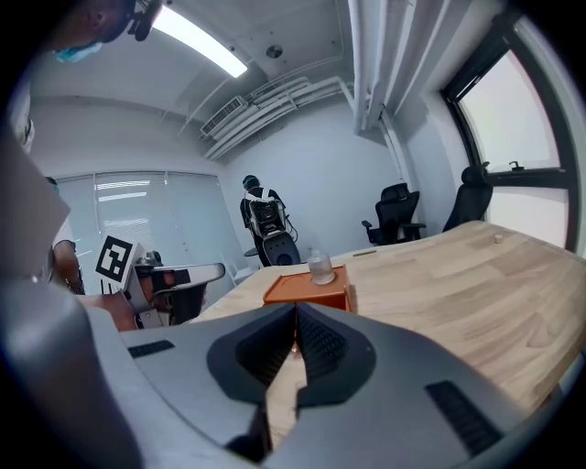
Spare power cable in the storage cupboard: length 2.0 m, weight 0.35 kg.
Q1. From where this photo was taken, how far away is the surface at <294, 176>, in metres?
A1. 2.24 m.

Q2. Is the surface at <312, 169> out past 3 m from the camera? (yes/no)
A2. No.

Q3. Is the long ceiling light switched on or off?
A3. The long ceiling light is switched on.

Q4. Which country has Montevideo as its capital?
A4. Uruguay

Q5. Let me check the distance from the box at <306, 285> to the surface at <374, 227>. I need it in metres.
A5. 1.97 m.

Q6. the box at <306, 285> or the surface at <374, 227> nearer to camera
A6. The box at <306, 285>.

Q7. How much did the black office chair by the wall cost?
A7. Can't tell from the photo.

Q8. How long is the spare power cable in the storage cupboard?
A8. The spare power cable is 2.0 m long.

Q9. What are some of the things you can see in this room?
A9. Wooden table, orange box or tray, clear container, black chairs, people, window, pipes, gripper.

